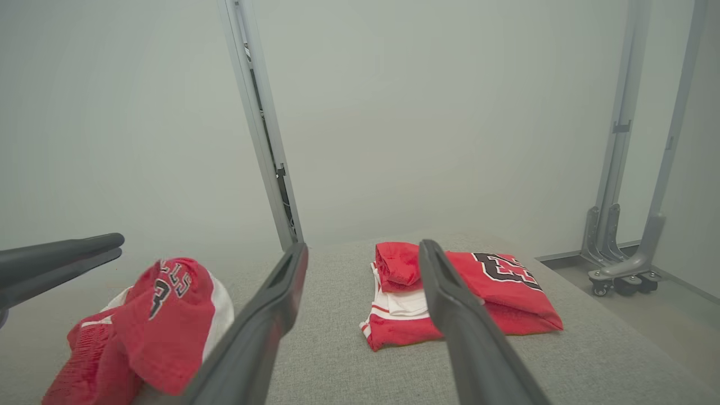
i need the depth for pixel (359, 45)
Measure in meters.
0.691 m

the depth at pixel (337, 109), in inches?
29.0 in

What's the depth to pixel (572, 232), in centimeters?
90.9 cm

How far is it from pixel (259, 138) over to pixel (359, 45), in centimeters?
34.9 cm

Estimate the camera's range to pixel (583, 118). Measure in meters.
0.788 m

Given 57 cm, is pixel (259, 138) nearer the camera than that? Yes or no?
no

